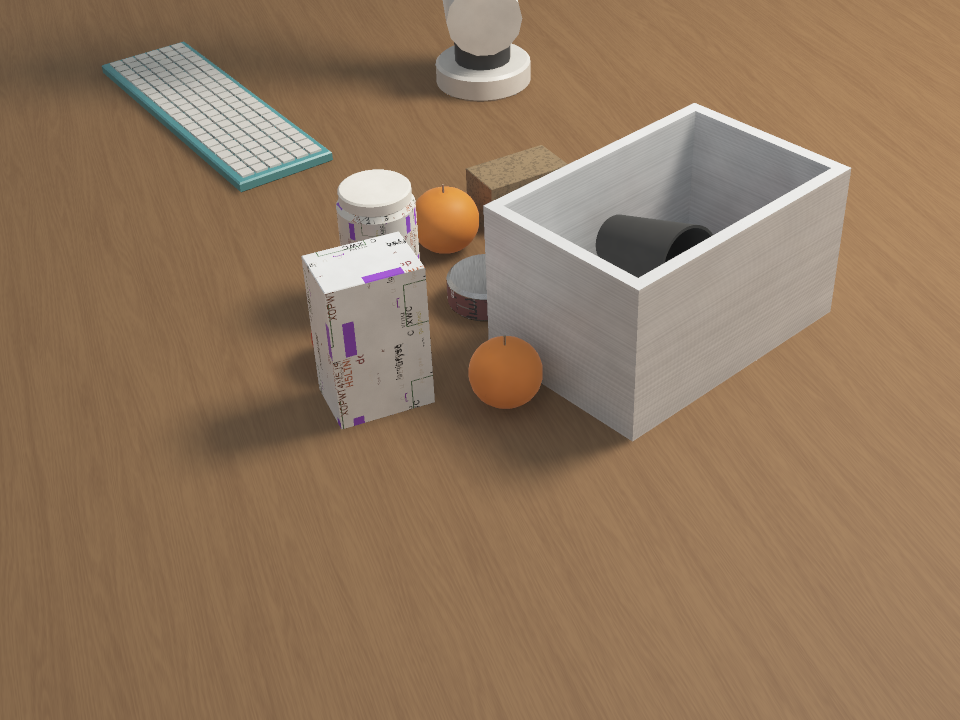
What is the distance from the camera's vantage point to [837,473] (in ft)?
3.995

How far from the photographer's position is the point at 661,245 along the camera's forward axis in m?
1.277

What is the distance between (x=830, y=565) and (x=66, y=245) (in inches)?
37.14

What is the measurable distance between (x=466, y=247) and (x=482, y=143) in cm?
24.8

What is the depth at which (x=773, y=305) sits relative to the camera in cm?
133.0

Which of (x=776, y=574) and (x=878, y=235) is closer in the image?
(x=776, y=574)

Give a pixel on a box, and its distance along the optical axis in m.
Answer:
(370, 328), 1.238 m

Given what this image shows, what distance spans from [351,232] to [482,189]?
0.737 feet

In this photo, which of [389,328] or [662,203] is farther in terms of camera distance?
[662,203]

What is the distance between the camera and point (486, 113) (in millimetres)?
1805

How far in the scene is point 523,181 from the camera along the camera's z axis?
5.056 ft

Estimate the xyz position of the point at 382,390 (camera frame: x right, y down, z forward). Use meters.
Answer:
(-0.092, 0.029, 1.284)

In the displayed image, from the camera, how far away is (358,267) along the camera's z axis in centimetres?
122.8

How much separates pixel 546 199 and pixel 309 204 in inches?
16.27

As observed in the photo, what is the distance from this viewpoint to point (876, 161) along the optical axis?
1665mm

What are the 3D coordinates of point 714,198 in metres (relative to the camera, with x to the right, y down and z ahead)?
(0.252, -0.173, 1.456)

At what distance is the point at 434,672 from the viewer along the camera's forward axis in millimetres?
1053

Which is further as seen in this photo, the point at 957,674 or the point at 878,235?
the point at 878,235
